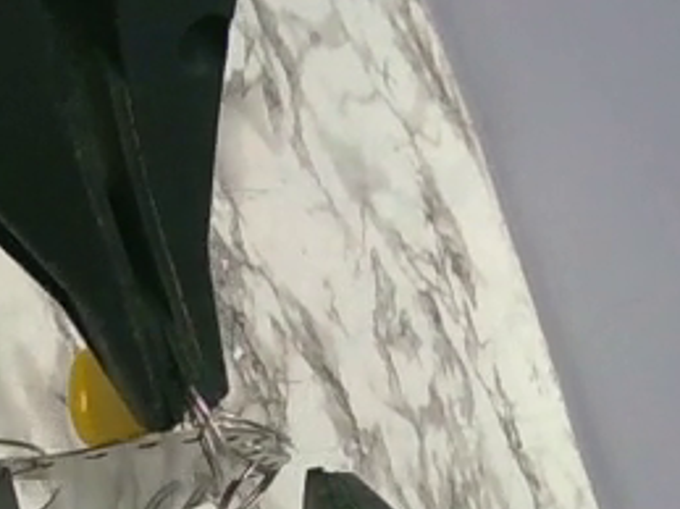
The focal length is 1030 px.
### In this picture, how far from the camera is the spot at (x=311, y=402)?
That's 0.534 meters.

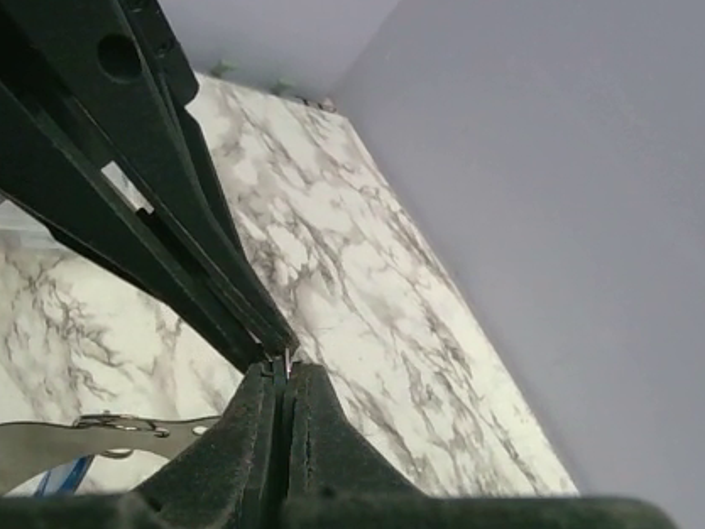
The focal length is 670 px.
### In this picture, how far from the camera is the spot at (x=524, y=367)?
That's 0.778 meters.

